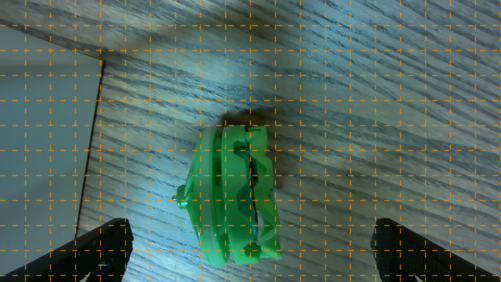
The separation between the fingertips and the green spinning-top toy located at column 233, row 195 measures 2.9 cm.
